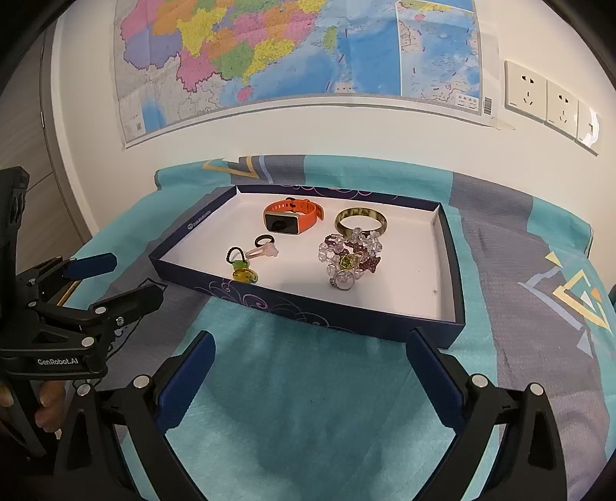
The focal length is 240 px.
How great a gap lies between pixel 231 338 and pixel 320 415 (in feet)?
0.302

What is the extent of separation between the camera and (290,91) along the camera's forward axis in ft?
1.070

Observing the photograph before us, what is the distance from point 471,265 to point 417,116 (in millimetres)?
247

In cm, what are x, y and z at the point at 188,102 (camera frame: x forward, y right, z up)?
(38.2, -27.2, 36.8)

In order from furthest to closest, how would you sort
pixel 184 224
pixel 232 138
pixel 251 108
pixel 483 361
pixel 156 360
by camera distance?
pixel 232 138 > pixel 251 108 > pixel 184 224 > pixel 156 360 > pixel 483 361

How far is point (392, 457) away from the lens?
0.099m

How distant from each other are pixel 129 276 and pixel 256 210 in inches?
8.03

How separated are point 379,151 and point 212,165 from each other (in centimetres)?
34.5

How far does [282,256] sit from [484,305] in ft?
0.686

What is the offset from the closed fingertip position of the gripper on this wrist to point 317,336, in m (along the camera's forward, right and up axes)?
(0.044, 0.005, -0.016)

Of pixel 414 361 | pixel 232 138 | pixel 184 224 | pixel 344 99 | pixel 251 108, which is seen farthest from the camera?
pixel 232 138

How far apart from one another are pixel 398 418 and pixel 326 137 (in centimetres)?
40.5

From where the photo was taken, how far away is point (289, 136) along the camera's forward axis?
15.12 inches

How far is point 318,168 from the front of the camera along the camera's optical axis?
0.384 meters

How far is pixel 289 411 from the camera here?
130 millimetres

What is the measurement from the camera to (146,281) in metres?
0.232

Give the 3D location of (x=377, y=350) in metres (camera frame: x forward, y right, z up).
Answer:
(0.158, 0.050, -0.061)

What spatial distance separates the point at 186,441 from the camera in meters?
0.110

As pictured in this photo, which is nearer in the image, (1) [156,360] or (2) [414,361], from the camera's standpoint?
(2) [414,361]

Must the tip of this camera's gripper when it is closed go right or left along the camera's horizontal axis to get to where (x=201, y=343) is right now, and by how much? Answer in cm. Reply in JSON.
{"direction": "left", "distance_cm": 5.0}

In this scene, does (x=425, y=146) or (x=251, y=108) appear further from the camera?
(x=251, y=108)

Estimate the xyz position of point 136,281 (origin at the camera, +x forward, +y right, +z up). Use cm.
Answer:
(23.4, -21.3, -1.8)

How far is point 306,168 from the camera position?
39.1cm

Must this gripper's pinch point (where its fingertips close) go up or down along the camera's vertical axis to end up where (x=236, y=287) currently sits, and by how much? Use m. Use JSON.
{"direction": "up", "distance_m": 0.020}

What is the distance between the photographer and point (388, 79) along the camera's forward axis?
26.5cm

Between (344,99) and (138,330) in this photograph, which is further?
(344,99)

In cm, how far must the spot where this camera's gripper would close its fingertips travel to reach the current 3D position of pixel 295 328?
5.3
